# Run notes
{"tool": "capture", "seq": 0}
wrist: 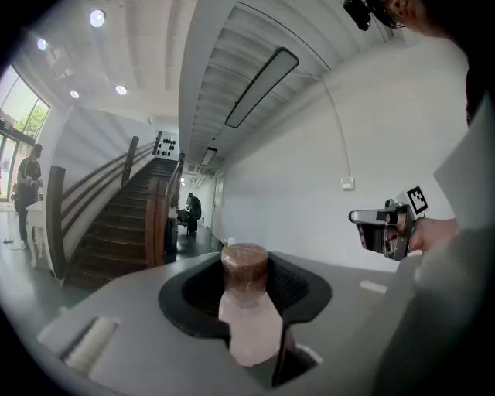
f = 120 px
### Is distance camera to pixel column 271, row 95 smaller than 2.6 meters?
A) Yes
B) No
A)

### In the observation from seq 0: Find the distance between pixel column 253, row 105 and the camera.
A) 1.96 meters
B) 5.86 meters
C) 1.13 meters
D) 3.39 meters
C)

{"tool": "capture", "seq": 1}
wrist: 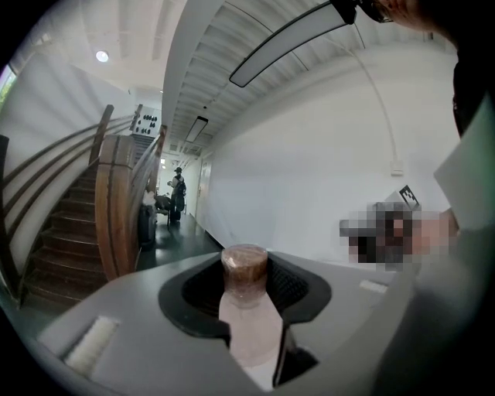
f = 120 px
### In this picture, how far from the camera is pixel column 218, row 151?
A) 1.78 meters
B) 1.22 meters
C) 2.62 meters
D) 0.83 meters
C)

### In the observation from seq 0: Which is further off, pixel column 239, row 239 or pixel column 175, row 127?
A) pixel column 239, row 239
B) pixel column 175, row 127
B)

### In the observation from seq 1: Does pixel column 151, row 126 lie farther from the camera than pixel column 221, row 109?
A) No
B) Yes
B)

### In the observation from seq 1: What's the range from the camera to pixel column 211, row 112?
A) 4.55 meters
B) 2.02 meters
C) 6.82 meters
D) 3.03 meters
B)

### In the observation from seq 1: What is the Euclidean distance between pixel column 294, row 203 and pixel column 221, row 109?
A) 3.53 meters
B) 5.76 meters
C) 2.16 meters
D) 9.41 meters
C)

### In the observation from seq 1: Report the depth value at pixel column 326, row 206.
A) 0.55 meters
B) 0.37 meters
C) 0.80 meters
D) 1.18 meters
C)

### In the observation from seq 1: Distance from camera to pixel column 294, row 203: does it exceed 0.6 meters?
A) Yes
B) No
A)

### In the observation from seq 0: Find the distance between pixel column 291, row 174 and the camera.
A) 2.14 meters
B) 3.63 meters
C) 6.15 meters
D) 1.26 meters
D)

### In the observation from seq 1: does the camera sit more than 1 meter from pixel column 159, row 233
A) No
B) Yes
B)

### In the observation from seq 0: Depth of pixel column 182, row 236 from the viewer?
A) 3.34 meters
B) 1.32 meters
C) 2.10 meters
A)

